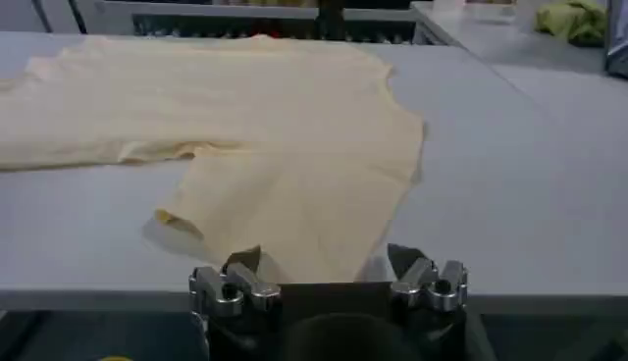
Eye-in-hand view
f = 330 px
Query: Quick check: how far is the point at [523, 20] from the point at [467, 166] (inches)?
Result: 31.3 inches
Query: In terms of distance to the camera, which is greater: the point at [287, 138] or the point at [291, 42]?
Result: the point at [291, 42]
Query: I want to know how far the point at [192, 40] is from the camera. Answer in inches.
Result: 25.7 inches
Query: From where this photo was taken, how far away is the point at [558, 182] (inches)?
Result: 12.5 inches
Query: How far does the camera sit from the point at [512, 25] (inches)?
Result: 34.8 inches
